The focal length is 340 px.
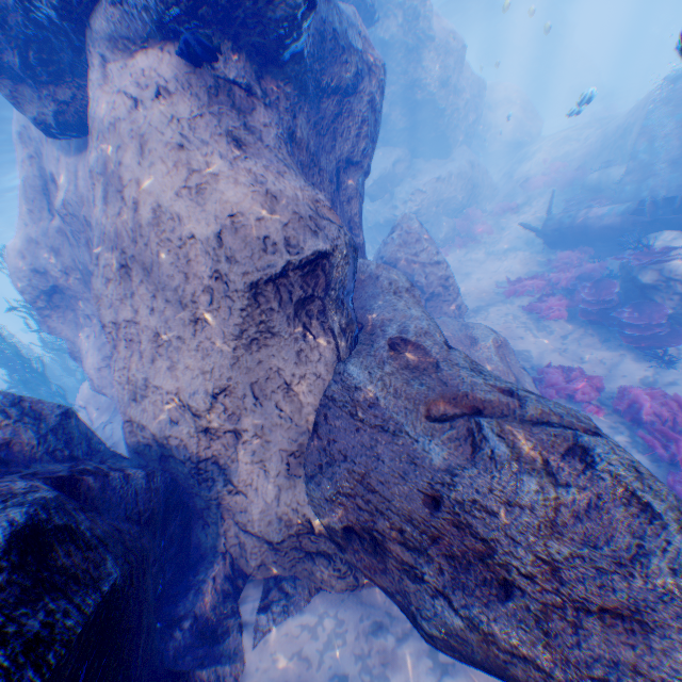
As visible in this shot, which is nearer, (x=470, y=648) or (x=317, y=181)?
(x=470, y=648)

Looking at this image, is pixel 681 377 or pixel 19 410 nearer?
pixel 19 410

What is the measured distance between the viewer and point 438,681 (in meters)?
3.91

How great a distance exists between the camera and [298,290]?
4.71 m

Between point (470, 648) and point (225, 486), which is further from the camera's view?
point (225, 486)

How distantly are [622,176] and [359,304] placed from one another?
555 inches

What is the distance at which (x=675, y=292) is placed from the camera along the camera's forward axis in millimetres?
9117

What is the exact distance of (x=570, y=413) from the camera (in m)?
3.96

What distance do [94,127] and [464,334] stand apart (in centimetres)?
823

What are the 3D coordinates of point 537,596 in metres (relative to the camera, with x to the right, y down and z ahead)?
(1.67, 2.17, 2.90)

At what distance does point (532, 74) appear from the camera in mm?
44219

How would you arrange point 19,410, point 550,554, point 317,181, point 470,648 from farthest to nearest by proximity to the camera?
1. point 317,181
2. point 19,410
3. point 470,648
4. point 550,554

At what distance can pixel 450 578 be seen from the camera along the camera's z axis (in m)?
3.32

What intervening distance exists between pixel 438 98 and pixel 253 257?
18.5m

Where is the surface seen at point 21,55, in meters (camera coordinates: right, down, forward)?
(-5.03, -4.49, 5.37)

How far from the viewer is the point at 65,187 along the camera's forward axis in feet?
24.1

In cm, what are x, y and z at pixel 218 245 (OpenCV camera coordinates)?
(-158, -123, 440)

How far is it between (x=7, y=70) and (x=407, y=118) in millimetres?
17967

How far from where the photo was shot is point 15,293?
5553 centimetres

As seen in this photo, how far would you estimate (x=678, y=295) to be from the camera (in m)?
9.09

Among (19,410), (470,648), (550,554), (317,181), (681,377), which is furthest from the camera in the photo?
(681,377)

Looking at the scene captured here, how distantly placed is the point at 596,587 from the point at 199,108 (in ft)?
22.9

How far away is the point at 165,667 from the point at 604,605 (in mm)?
4427
